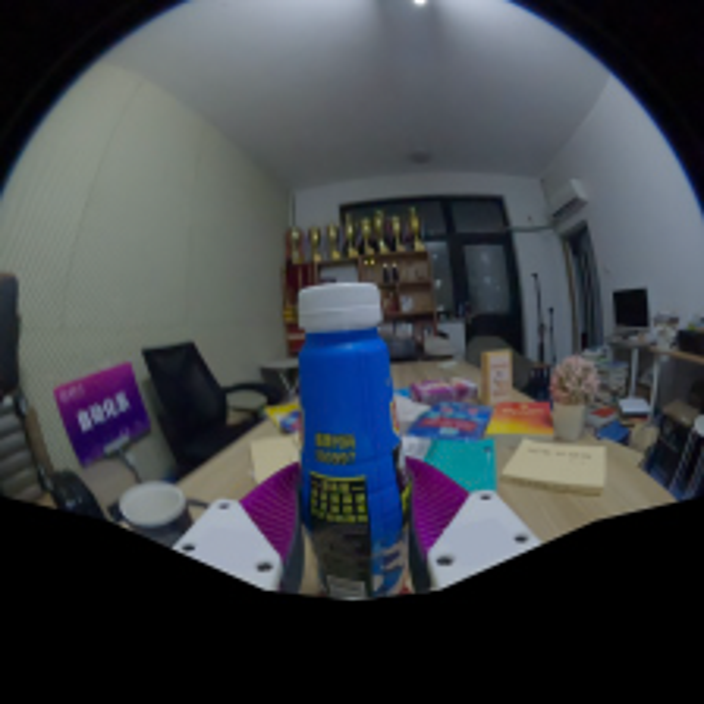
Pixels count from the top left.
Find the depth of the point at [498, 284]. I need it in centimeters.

311.0 centimeters.

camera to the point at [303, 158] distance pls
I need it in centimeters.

250.9 centimeters.

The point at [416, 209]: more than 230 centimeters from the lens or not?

Yes.

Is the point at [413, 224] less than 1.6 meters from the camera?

No.

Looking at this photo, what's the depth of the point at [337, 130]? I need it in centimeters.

205.7 centimeters.

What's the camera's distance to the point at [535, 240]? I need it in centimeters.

289.9 centimeters.

